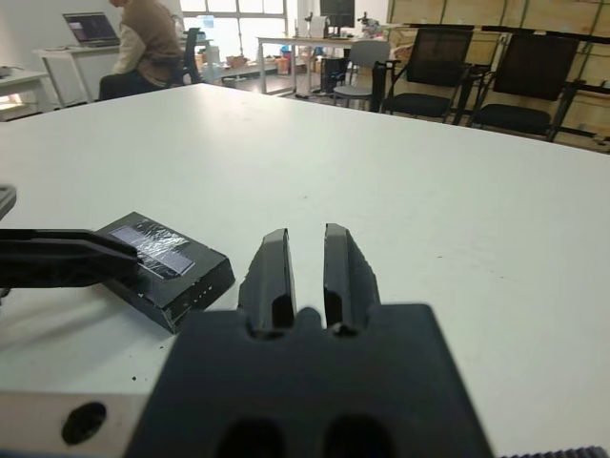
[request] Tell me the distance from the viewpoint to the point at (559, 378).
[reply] About 0.16 m.
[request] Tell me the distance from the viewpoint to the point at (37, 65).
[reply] About 2.57 m.
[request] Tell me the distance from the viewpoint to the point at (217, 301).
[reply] About 0.20 m.
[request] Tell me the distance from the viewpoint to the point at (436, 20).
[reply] About 2.36 m.
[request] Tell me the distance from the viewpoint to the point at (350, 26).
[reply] About 3.36 m.
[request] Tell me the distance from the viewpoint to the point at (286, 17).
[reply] About 4.00 m.
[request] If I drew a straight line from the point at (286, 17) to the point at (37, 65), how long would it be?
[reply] About 3.06 m.
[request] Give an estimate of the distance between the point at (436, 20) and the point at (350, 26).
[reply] About 1.36 m.
